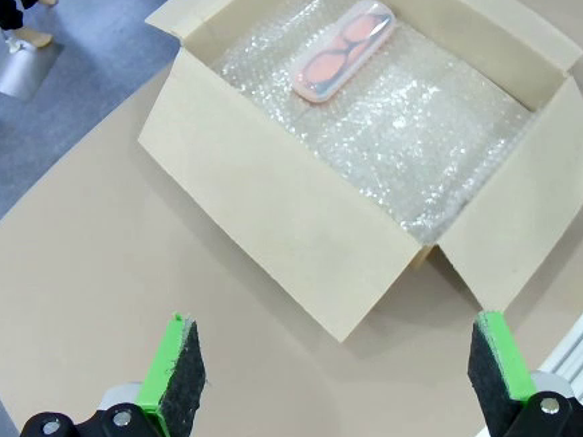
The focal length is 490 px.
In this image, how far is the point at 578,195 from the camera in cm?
46.3

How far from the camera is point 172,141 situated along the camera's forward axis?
53.9cm

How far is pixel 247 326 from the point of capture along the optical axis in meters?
0.51

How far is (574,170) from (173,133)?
0.45 metres

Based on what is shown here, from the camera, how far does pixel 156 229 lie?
0.56 m

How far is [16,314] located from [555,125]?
2.207ft

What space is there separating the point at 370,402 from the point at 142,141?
394 mm

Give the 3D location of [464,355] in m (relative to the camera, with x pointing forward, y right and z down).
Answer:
(0.475, 0.180, 0.146)

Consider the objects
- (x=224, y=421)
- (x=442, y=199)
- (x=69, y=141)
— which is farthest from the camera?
(x=69, y=141)

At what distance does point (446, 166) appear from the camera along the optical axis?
529 millimetres

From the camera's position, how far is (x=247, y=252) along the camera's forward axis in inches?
19.95

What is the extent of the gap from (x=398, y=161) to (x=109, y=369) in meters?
0.41

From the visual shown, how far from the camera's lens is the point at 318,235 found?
46.1 centimetres

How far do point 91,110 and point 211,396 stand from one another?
153.2cm

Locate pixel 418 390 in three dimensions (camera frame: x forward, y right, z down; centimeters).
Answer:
(47.0, 13.0, 18.0)

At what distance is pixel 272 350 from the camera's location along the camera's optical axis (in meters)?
0.50

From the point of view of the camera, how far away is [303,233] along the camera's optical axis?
1.537 feet

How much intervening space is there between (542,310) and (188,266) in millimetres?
398

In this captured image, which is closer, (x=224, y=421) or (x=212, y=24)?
(x=224, y=421)

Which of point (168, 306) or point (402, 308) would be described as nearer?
point (402, 308)

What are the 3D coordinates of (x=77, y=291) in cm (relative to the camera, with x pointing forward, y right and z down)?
(55.3, -26.3, 9.1)

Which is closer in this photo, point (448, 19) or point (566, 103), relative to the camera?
point (566, 103)

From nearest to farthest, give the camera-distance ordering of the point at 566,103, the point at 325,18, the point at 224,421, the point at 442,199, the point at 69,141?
the point at 566,103, the point at 224,421, the point at 442,199, the point at 325,18, the point at 69,141
